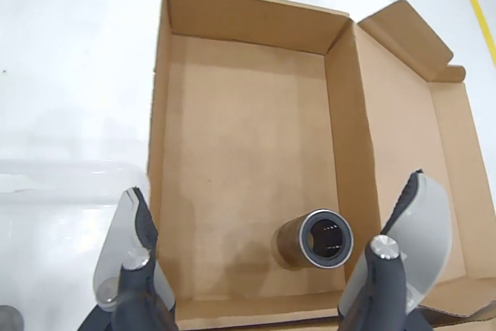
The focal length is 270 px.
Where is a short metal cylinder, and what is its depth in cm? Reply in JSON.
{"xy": [320, 240], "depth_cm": 26.7}
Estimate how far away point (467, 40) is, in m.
1.489
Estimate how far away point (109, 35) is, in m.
0.310
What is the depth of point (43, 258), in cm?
24.2
